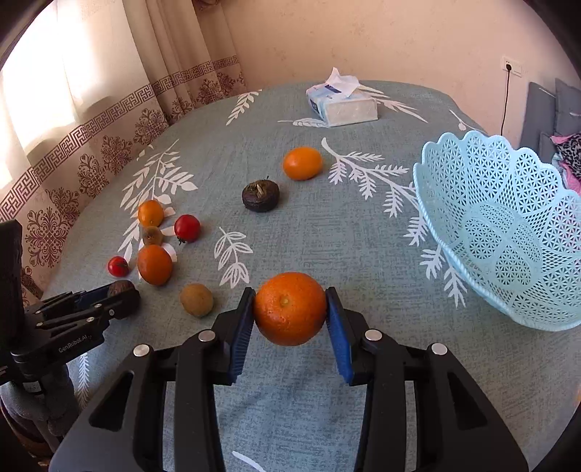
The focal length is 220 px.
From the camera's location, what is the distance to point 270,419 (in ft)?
0.337

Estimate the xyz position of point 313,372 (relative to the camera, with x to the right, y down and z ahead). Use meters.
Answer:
(0.016, 0.083, 0.120)

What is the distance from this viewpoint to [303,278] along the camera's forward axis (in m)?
0.112

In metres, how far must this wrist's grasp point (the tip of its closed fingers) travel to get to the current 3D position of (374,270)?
0.072

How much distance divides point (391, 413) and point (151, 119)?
0.762 m

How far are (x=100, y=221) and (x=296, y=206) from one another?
0.352 metres

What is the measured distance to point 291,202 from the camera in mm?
228

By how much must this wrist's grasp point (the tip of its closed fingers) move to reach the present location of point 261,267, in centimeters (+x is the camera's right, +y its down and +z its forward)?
(-2.3, -1.2, 5.5)

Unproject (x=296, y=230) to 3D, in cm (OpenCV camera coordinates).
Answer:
(0.8, -0.7, 20.1)

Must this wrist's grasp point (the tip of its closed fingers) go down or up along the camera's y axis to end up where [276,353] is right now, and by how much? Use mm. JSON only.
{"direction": "down", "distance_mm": 39}

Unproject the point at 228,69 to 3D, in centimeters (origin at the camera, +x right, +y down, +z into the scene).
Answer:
(-30.1, -85.3, 86.4)

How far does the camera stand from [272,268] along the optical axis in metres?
0.181

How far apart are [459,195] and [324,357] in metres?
0.196

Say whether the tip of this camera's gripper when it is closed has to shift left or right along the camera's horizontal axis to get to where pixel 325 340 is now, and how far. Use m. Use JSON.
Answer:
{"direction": "right", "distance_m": 0.023}

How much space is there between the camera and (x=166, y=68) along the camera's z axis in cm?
48.3

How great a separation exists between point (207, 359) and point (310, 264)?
0.396 ft

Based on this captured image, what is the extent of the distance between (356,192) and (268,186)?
89mm

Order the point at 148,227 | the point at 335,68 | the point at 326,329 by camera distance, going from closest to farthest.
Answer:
the point at 326,329 < the point at 148,227 < the point at 335,68

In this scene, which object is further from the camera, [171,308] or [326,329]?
[171,308]

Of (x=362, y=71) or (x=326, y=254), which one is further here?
(x=362, y=71)

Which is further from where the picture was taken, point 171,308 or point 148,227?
point 148,227

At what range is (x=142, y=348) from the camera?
0.063 metres

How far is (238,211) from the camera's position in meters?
0.238

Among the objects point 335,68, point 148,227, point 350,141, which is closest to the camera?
point 148,227

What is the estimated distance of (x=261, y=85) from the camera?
980 millimetres

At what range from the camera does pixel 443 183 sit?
6.75 inches

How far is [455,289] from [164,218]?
32.5 cm
